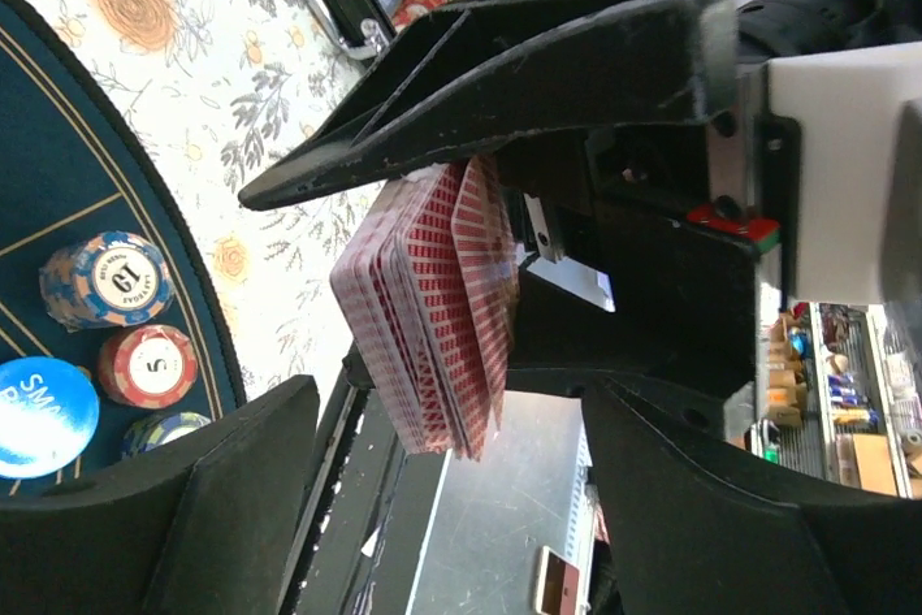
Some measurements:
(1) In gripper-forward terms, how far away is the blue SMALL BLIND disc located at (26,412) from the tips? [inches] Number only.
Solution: 1.2
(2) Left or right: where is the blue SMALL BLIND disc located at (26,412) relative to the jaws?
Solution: left
